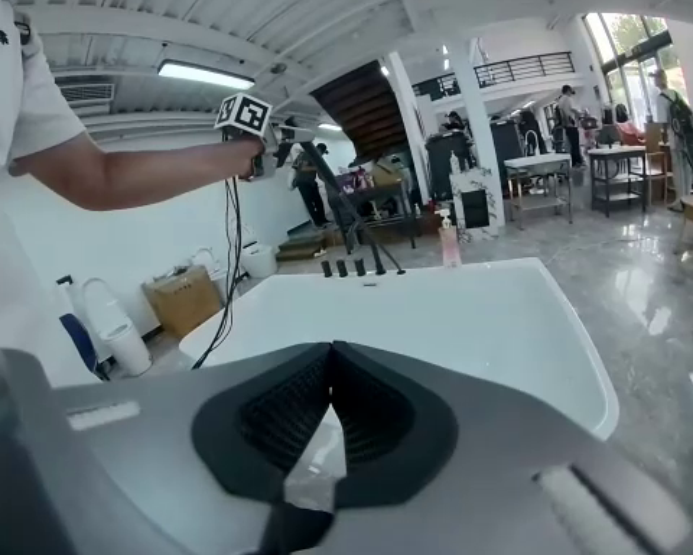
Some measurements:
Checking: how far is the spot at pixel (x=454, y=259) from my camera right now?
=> Approximately 852 millimeters.
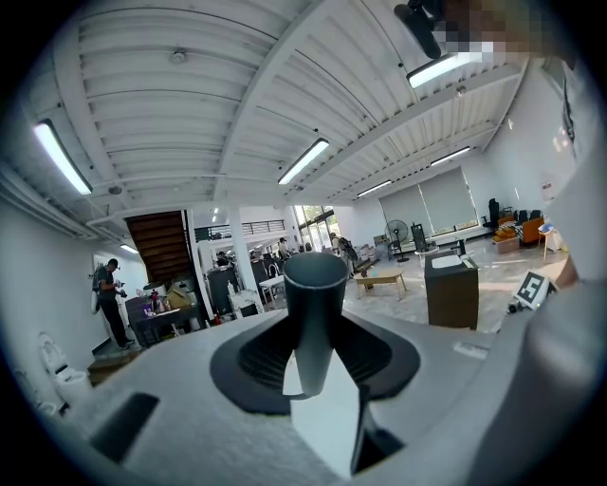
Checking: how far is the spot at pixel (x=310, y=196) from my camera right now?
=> Approximately 4492 millimeters.
